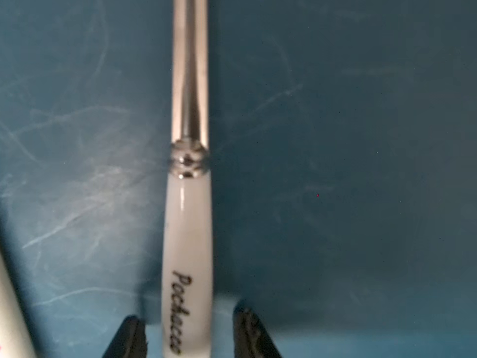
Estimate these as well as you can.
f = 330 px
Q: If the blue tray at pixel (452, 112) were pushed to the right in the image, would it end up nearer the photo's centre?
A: no
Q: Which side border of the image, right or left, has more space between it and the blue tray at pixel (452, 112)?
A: left
